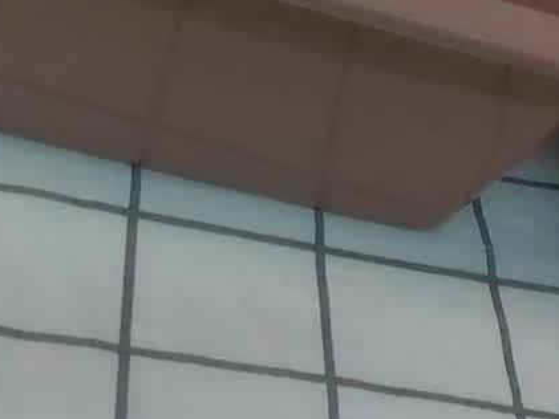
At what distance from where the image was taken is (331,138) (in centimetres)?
27.1

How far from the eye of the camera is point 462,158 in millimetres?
274

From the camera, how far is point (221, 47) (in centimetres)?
24.5

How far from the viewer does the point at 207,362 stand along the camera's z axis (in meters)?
0.261

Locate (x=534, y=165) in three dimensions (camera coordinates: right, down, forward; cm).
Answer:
(7.4, -1.3, 34.7)

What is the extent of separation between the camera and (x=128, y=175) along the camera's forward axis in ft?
0.949

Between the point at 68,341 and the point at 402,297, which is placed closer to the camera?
the point at 68,341

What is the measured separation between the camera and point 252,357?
0.266 meters

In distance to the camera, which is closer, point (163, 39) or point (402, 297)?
point (163, 39)

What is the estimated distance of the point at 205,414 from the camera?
0.827 feet

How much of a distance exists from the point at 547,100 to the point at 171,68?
3.12 inches

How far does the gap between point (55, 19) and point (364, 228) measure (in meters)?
0.102

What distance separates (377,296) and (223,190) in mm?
46

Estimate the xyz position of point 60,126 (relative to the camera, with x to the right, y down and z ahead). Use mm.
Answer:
(-51, -19, 276)

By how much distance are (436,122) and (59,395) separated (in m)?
0.099

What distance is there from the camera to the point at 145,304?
0.266 m

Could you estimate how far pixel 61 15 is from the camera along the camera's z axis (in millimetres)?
241

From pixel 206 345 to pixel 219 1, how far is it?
3.05 inches

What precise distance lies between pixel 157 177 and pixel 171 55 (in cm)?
5.0

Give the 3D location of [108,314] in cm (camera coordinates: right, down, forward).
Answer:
(-3.7, 2.3, 26.1)
